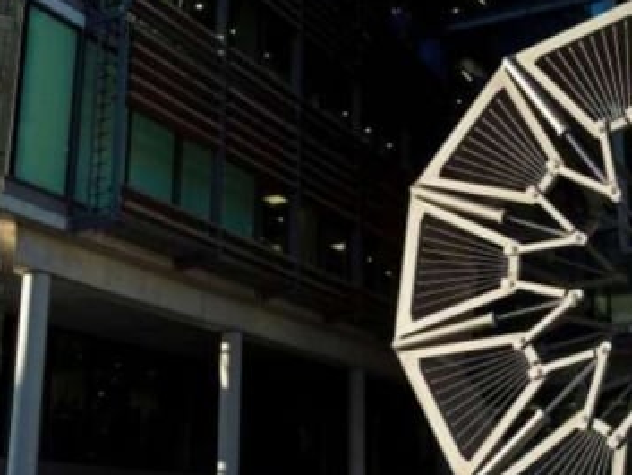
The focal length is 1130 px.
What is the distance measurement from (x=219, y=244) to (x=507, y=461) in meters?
11.6

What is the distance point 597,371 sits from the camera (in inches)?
555

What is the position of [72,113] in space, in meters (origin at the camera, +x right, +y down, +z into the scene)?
(-4.84, -2.45, 22.56)

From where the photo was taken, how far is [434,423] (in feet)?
49.3

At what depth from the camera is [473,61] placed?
3770cm

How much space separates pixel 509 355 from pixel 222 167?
12430 millimetres

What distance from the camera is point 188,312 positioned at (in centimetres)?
2555

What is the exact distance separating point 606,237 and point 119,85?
49.0 feet

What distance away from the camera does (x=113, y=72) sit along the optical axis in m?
23.3

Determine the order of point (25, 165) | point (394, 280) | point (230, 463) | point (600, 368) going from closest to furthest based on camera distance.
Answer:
point (600, 368), point (25, 165), point (230, 463), point (394, 280)

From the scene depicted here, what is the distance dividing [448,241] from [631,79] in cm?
334

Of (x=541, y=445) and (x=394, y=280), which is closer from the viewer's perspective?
(x=541, y=445)

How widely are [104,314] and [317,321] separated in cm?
649

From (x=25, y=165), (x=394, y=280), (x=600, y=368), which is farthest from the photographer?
(x=394, y=280)

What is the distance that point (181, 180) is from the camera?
2518 cm

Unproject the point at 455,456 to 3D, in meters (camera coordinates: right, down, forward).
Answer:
(1.83, 2.86, 14.80)

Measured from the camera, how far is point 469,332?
51.1ft

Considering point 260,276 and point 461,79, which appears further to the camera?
point 461,79

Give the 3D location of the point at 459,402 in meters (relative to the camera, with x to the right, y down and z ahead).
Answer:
(1.92, 2.21, 15.23)

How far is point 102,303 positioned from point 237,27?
789 cm

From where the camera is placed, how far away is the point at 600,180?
14985 mm

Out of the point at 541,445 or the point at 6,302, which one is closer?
the point at 541,445

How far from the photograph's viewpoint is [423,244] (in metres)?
16.3
